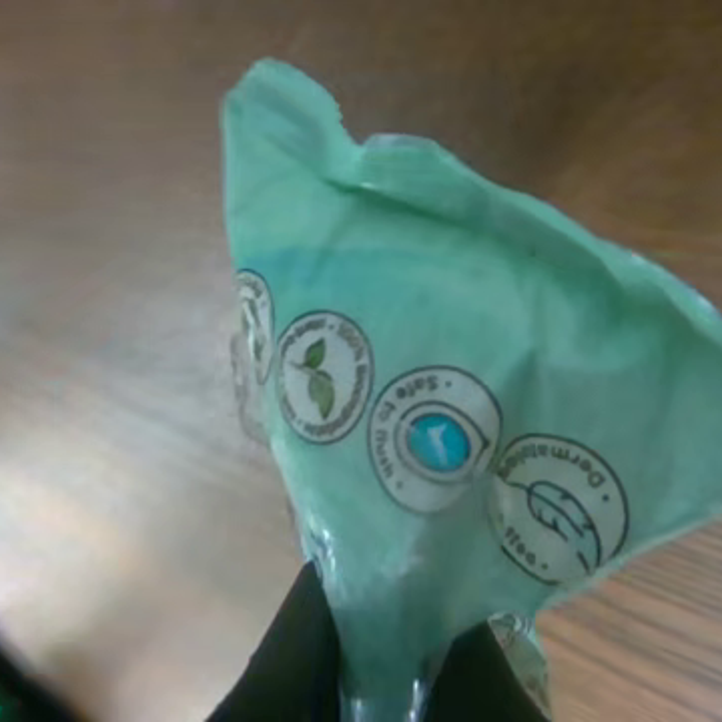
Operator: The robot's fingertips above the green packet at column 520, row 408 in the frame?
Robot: no
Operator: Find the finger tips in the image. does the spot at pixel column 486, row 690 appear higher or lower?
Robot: lower
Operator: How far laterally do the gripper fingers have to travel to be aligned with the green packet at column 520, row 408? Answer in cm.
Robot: 1.5 cm right
